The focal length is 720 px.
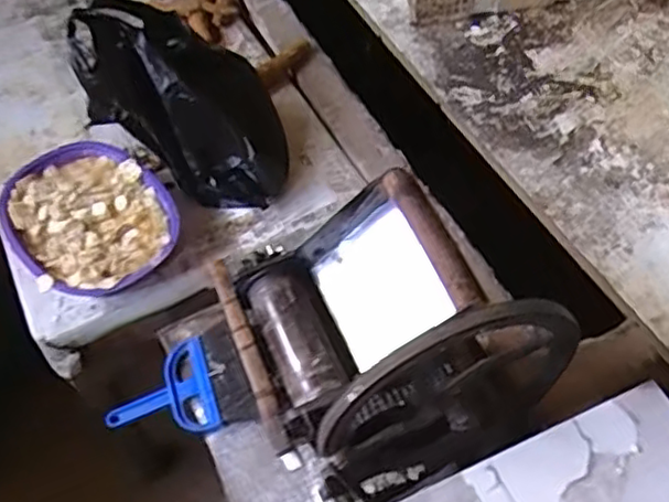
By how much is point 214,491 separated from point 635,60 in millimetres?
1139

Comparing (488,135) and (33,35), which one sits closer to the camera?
(488,135)

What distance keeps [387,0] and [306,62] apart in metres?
0.22

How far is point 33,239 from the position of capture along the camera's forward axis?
1.07 metres

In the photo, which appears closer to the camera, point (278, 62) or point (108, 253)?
point (108, 253)

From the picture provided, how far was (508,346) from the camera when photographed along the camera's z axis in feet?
2.11

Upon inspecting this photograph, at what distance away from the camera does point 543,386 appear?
0.73 meters

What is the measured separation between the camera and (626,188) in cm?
106.8

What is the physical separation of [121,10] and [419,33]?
54.7cm

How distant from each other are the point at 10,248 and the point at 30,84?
41.6 cm

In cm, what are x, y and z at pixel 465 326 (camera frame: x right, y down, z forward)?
(10.2, 5.9, 55.9)

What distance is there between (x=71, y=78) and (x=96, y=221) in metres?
0.42

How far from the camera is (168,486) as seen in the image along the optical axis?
147.7 centimetres

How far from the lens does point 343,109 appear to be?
1271 mm

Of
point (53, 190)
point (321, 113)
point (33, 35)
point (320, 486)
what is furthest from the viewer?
point (33, 35)

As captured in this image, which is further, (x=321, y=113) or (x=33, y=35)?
(x=33, y=35)

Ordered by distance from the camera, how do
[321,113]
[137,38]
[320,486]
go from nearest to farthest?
[320,486] < [137,38] < [321,113]

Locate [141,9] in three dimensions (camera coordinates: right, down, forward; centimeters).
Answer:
(-28.1, -35.3, 105.7)

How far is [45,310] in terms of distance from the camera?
105.4cm

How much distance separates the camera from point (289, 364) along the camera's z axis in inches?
27.13

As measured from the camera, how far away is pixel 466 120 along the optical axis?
117.4 cm

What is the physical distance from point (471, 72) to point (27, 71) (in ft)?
2.74

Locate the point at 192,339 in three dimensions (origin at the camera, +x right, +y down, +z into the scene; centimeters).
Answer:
(-18.9, 11.7, 96.6)
